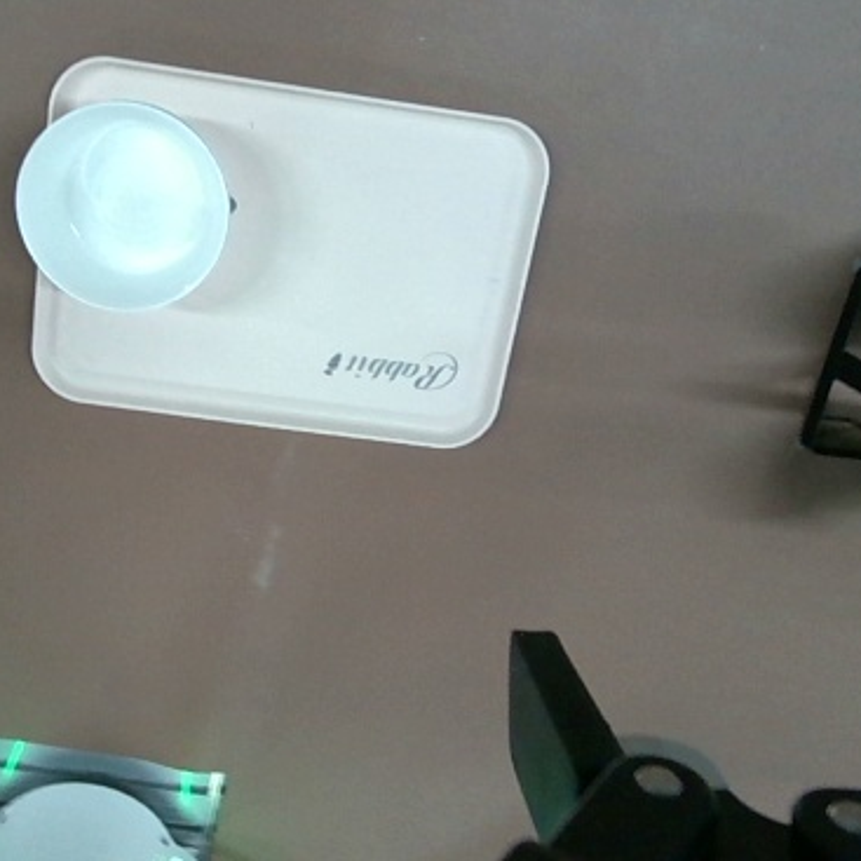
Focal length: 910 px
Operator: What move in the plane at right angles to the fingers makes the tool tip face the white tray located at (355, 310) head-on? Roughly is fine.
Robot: 0.04 m right / 0.02 m up
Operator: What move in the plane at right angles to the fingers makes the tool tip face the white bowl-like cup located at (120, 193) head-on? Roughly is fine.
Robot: 0.10 m left / 0.10 m up
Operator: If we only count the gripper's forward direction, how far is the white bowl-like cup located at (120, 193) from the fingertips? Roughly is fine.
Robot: 0.39 m
